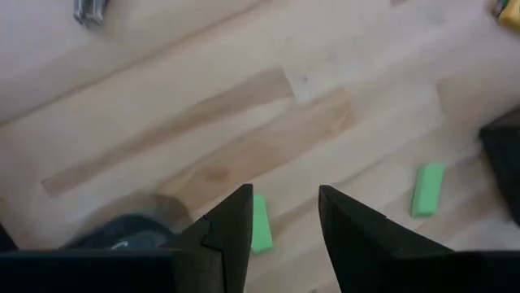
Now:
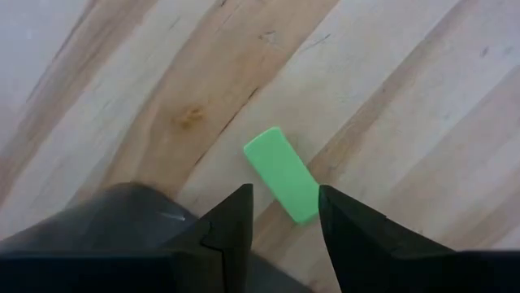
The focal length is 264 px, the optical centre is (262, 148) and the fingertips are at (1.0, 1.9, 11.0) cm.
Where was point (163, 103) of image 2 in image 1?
[207, 165]
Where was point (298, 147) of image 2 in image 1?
[268, 210]
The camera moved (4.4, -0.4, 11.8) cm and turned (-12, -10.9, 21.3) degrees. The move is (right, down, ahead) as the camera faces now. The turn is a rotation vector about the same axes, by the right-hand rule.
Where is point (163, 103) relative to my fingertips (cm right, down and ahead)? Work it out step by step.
Same point in image 1: (207, 165)
Lens distortion: small
Without the rotation = (207, 165) rotated by (12, 10.9, -21.3) degrees = (257, 120)
Parallax in x = 257 - 163 = 94 px
Pixels from centre = 257 - 262 = -5 px
Depth = (focal length * move right - pixels from centre * move ahead) / parallax = (264 * 4.4 - (-5) * 11.8) / 94 = (1161.6 - (-59)) / 94 = 1220.6 / 94 = 13.0 cm
Right of the camera = (x - centre x) * depth / focal length = (163 - 262) * 13.0 / 264 = -4.9 cm
Down from the camera = (y - centre y) * depth / focal length = (103 - 148) * 13.0 / 264 = -2.2 cm
From the fingertips = (right, down, depth) - fingertips = (-4.9, -2.2, 13.0) - (1.0, 1.9, 11.0) = (-5.9, -4.1, 2.0) cm
Is that point where the fingertips would close? no
